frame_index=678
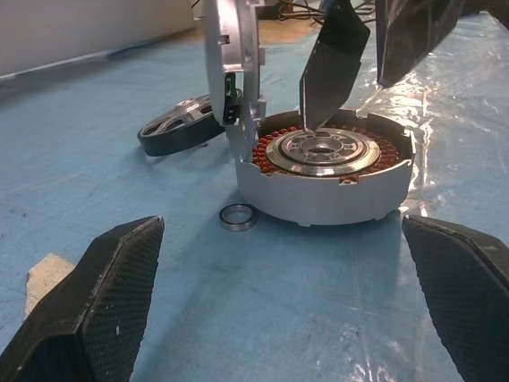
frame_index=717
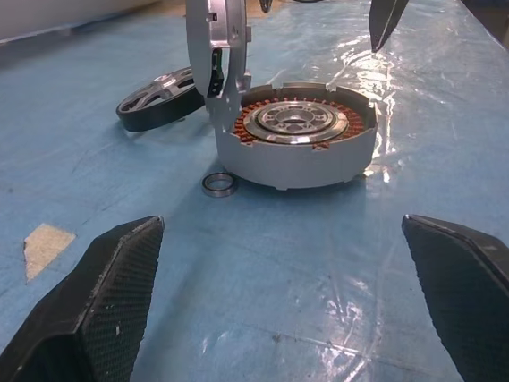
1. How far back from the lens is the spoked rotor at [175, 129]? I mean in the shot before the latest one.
0.227 meters
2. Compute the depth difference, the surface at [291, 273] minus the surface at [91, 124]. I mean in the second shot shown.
-0.130 meters
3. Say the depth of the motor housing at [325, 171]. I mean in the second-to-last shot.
0.165 meters
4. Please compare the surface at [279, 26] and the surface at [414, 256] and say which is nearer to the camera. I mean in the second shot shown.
The surface at [414, 256]
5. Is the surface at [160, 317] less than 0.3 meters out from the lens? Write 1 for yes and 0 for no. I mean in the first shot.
1
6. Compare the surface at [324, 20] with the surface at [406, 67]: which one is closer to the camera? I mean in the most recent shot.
The surface at [406, 67]
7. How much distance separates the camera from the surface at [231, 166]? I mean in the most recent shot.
0.189 meters
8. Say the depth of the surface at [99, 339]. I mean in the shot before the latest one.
0.063 meters
